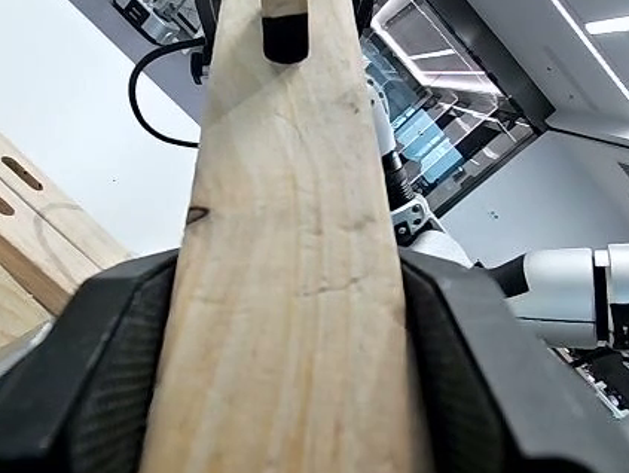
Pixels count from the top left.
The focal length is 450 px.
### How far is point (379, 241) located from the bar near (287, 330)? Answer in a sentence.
The real-world distance between point (379, 241) and the bar near (287, 330) is approximately 2.6cm.

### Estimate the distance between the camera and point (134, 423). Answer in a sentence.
The depth at point (134, 423) is 6.6cm.

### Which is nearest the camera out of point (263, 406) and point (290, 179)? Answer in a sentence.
Between point (290, 179) and point (263, 406), the nearer to the camera turns out to be point (263, 406).

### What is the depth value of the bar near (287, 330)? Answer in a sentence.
Along the camera's viewing axis, the bar near (287, 330) is 7.6cm out.

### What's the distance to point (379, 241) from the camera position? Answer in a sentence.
Relative to the camera, point (379, 241) sits at a depth of 8.9cm.

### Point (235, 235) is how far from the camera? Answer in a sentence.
The estimated depth of point (235, 235) from the camera is 8.8cm.

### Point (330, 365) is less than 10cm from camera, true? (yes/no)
Yes

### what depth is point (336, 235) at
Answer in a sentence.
The z-distance from the camera to point (336, 235) is 8.9cm.

